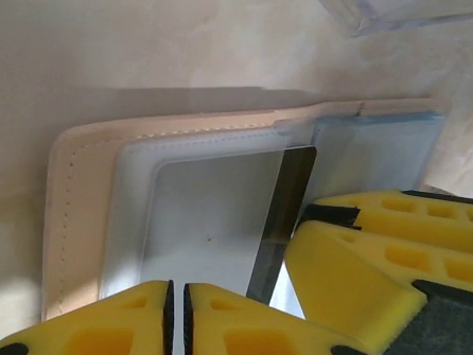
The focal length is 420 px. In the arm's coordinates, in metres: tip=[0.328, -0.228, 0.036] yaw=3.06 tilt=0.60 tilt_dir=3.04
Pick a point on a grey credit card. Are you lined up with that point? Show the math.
Grey credit card: pixel (205, 220)
Spot straight below the gripper: (148, 266)
Gap right in the image ≈ 0.016 m
Gap up in the image ≈ 0.007 m
Image right, in the arm's axes = (cos(yaw), sin(yaw)) = (cos(3.06), sin(3.06)) = (-0.997, 0.082)
Image up, in the arm's axes = (-sin(yaw), cos(yaw)) = (-0.082, -0.997)
Move = gap right × image right + gap up × image up = 0.016 × (-0.997, 0.082) + 0.007 × (-0.082, -0.997) = (-0.017, -0.006) m
Target = tip + move = (0.328, -0.228) + (-0.017, -0.006) = (0.311, -0.234) m
Length of the move = √((-0.017)² + (-0.006)²) = 0.018 m
Lined up (within 0.02 m)? 0.018 < 0.02, so yes
